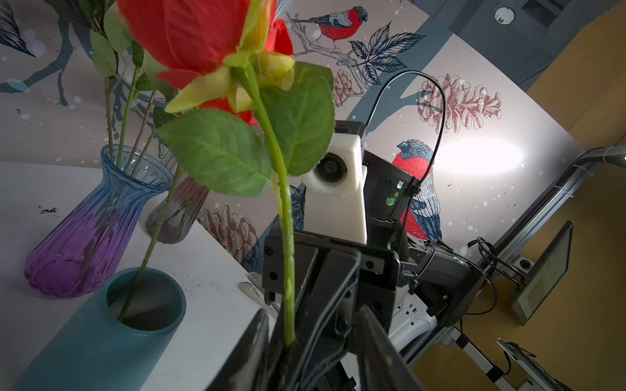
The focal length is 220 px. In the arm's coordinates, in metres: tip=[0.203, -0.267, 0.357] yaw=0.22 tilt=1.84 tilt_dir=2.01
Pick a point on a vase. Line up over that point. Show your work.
Vase: pixel (85, 349)
Going straight down, the gripper lands at: (287, 346)
Gap right in the image: about -0.091 m
Gap up in the image: about 0.062 m
Image right, in the arm's axes = (cos(yaw), sin(yaw)) = (cos(0.22), sin(0.22)) = (0.976, 0.218)
Image up, in the arm's axes = (-sin(yaw), cos(yaw)) = (-0.218, 0.976)
Move = gap right * image right + gap up * image up = -0.091 * (0.976, 0.218) + 0.062 * (-0.218, 0.976) = (-0.102, 0.041) m
Target = tip + move = (0.203, -0.267) + (-0.102, 0.041) = (0.101, -0.226) m
Length of the move = sqrt((-0.102)^2 + 0.041^2) = 0.110 m
Lined up already (within 0.02 m)? 0.110 >= 0.02, so no
